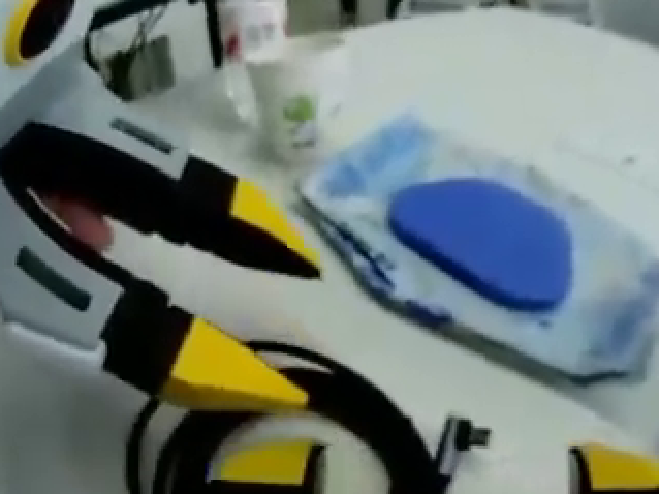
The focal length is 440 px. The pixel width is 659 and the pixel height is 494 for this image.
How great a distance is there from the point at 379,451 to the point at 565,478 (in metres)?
0.071

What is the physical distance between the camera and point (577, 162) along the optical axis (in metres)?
0.291

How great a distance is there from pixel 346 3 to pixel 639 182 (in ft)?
15.080

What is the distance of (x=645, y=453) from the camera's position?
0.410 feet

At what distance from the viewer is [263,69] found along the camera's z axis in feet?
0.894

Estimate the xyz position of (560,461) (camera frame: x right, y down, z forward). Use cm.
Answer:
(8.3, 8.2, 13.3)

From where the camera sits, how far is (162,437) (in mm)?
167

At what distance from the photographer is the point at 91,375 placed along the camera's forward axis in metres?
0.196

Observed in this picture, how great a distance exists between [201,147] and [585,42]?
637 mm

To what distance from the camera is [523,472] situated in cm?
13.4

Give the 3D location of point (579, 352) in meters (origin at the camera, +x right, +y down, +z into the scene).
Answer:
(0.102, 0.045, 0.157)

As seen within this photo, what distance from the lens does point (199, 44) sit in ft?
5.687

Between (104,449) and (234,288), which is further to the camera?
(234,288)

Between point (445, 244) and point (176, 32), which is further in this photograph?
point (176, 32)

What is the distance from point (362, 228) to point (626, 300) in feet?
0.464

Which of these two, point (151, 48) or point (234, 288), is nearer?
point (234, 288)

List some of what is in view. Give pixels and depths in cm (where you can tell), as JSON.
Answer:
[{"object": "wipes", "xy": [494, 255], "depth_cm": 20.6}, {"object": "coiled cable", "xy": [414, 478]}]

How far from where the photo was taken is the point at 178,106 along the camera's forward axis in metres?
0.465
